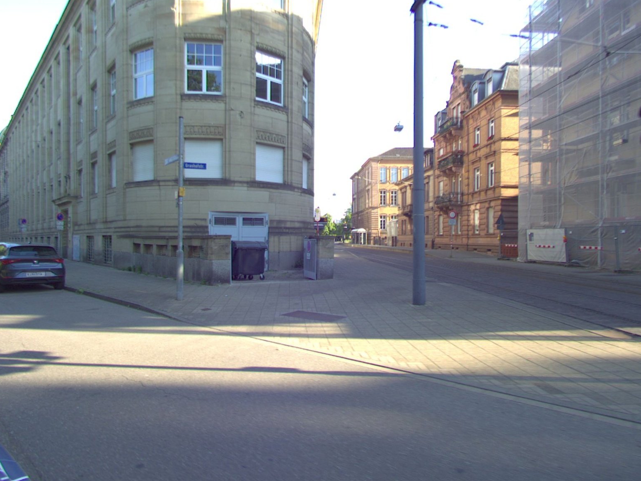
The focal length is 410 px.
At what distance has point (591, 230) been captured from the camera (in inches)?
793

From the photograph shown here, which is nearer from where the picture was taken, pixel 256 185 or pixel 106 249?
pixel 256 185

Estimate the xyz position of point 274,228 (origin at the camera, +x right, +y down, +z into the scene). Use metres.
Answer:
(-2.13, -0.56, 19.12)

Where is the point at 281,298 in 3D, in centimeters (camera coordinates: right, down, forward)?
(-103, 146, 1075)

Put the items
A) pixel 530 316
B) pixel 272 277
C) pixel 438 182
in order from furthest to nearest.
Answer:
pixel 438 182 → pixel 272 277 → pixel 530 316

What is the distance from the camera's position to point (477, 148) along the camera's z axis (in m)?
35.7

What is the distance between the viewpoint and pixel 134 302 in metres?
10.1

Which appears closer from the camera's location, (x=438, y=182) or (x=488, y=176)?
(x=488, y=176)

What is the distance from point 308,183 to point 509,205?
58.0 feet

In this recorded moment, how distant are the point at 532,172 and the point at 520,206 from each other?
2.25 metres

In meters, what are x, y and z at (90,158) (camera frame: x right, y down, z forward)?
(-13.51, -4.67, 23.99)

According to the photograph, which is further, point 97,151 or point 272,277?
point 97,151

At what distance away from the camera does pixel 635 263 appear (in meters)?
19.4

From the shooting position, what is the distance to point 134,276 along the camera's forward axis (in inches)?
662

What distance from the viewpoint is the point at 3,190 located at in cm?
6398

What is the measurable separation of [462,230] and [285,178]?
24003 mm

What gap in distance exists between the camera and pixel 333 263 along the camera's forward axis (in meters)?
14.2

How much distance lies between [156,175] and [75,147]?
41.5 ft

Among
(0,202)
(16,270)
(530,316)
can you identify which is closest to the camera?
(530,316)

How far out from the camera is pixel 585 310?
8315 millimetres

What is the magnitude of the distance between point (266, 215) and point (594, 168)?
15.9m

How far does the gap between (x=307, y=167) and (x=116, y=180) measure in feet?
31.8

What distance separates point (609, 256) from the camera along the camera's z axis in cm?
2135
